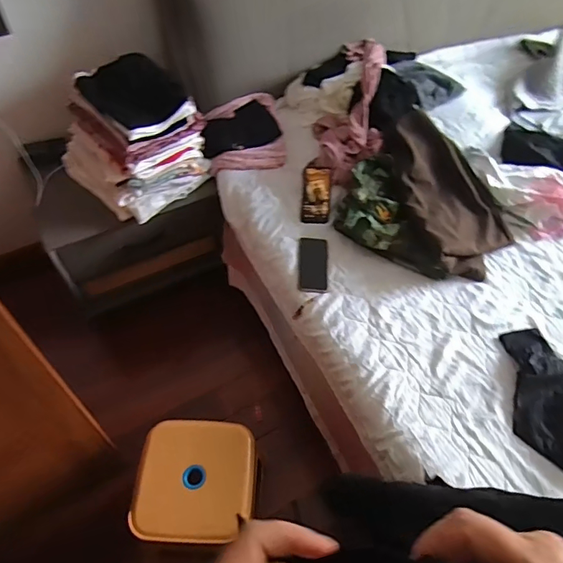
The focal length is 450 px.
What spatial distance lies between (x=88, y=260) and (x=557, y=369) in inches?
48.39

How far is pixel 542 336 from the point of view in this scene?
3.510 ft

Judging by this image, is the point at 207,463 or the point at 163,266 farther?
the point at 163,266

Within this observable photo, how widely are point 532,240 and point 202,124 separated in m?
0.95

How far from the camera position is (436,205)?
1187 millimetres

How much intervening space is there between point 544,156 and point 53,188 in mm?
1422

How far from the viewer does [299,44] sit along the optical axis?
132.3 centimetres

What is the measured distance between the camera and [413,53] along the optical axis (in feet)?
4.91

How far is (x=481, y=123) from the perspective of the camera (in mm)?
1429

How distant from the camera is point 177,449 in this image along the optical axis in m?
1.00

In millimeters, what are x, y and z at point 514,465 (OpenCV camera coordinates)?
(458, 361, 888)

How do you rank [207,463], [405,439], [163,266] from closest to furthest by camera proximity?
[405,439] → [207,463] → [163,266]

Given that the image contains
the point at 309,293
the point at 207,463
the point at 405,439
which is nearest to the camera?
the point at 405,439

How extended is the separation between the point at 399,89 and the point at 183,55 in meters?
0.63

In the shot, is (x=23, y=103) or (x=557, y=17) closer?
(x=23, y=103)

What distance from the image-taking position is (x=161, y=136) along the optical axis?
1.16m

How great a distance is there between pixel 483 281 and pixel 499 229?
0.592 ft

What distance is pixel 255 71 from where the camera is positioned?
50.95 inches

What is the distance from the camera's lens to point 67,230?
1267 millimetres

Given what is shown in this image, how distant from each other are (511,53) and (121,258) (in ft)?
5.25

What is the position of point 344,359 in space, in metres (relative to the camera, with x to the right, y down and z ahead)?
(0.142, 0.176, 1.018)

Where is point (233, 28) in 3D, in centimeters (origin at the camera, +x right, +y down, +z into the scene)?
(-12.7, -66.5, 119.2)

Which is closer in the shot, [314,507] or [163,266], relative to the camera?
[314,507]
